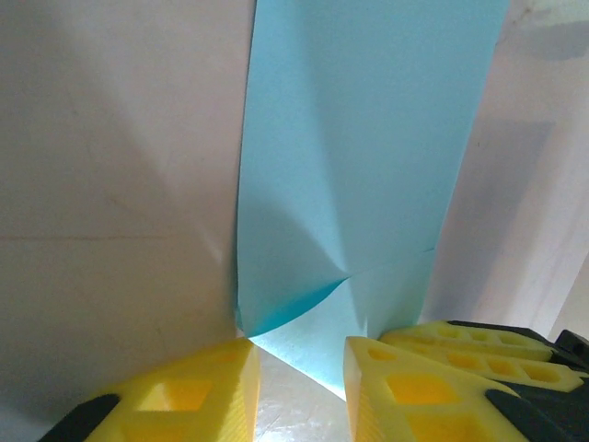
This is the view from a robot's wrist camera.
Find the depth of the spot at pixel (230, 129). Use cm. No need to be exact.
7
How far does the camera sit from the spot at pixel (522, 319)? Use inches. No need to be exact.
14
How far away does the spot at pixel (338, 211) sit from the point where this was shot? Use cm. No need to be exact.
10
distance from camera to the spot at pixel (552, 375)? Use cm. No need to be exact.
12
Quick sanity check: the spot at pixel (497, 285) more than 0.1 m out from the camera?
Yep.
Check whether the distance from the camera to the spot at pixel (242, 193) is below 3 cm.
Nope.
